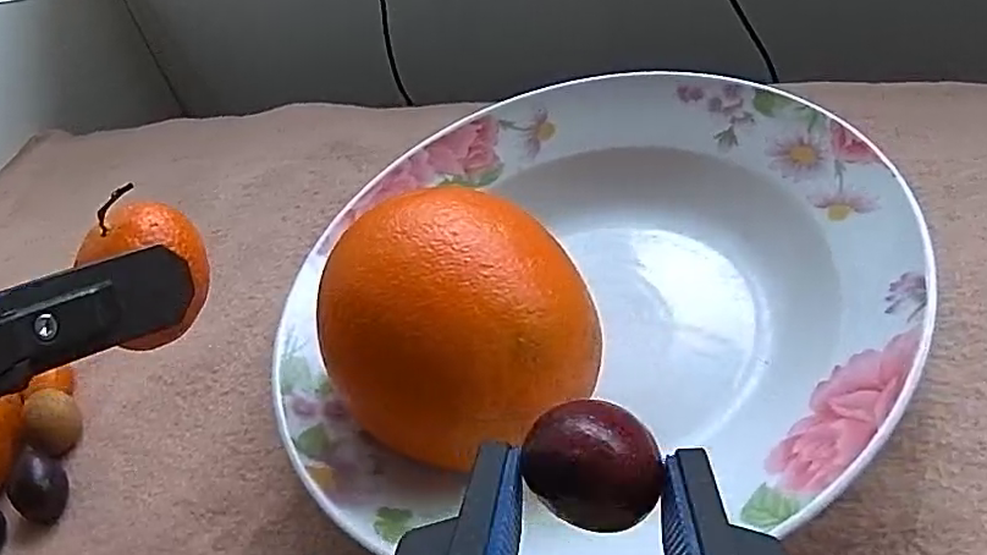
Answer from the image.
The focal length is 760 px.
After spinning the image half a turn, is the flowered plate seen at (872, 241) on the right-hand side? no
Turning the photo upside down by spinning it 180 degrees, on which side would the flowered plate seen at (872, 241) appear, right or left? left
